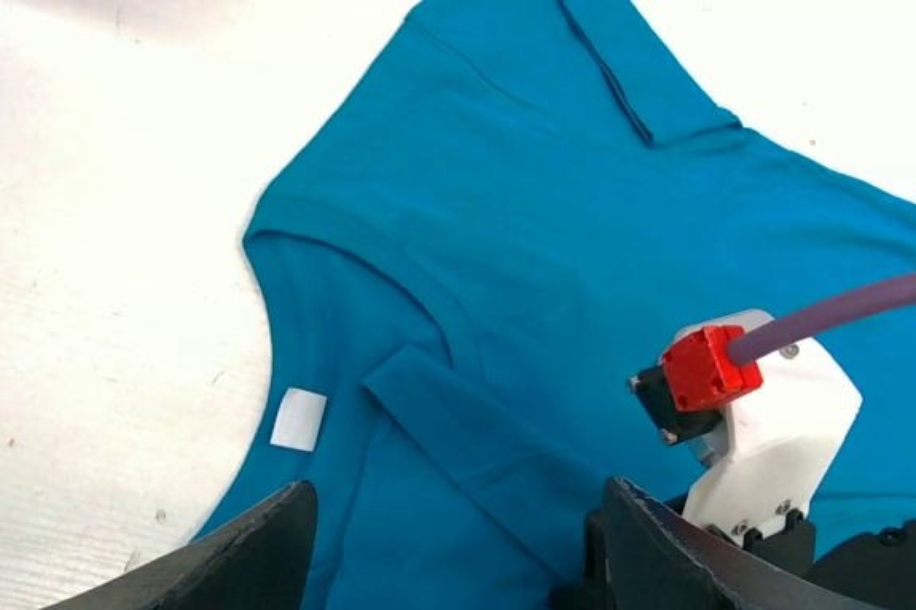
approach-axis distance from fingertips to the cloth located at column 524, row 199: 0.210 m
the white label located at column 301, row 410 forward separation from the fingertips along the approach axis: 0.096 m
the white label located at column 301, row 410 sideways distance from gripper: 0.077 m left
